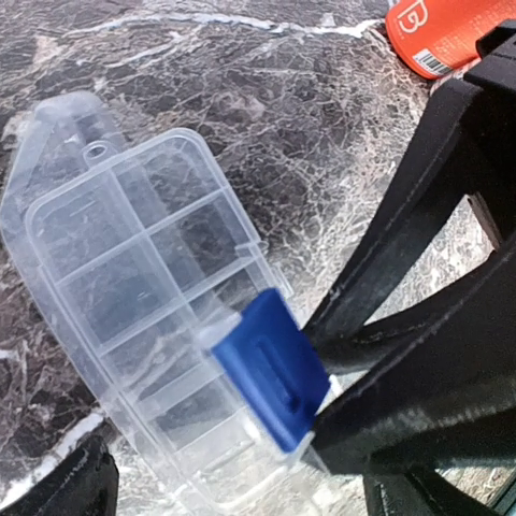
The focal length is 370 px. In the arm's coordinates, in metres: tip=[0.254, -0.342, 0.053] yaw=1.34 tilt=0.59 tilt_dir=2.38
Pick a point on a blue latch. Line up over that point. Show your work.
Blue latch: pixel (270, 360)
Where the gripper would land: (205, 412)
Error right in the picture ≈ -0.005 m (measured in the arm's xy plane; from this camera angle, the point appears right of the landing spot)
Error up in the picture ≈ 0.034 m
Picture right, in the arm's axes = (cos(yaw), sin(yaw)) = (cos(1.34), sin(1.34)) = (0.229, 0.973)
Picture up, in the arm's axes = (-sin(yaw), cos(yaw)) = (-0.973, 0.229)
Move = error right × picture right + error up × picture up = -0.005 × (0.229, 0.973) + 0.034 × (-0.973, 0.229) = (-0.034, 0.003) m
New position = tip + move = (0.254, -0.342) + (-0.034, 0.003) = (0.220, -0.339) m
Distance to move = √((-0.034)² + 0.003²) = 0.034 m
Lined up before the move (within 0.02 m)? 0.034 ≥ 0.02, so no
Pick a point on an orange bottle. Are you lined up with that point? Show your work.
Orange bottle: pixel (432, 32)
Where the gripper would land: (205, 412)
Error right in the picture ≈ 0.111 m
Error up in the picture ≈ 0.172 m
Picture right, in the arm's axes = (cos(yaw), sin(yaw)) = (cos(1.34), sin(1.34)) = (0.229, 0.973)
Picture up, in the arm's axes = (-sin(yaw), cos(yaw)) = (-0.973, 0.229)
Move = error right × picture right + error up × picture up = 0.111 × (0.229, 0.973) + 0.172 × (-0.973, 0.229) = (-0.142, 0.147) m
New position = tip + move = (0.254, -0.342) + (-0.142, 0.147) = (0.112, -0.195) m
Distance to move = √((-0.142)² + 0.147²) = 0.204 m
Lined up (within 0.02 m)? 0.204 ≥ 0.02, so no
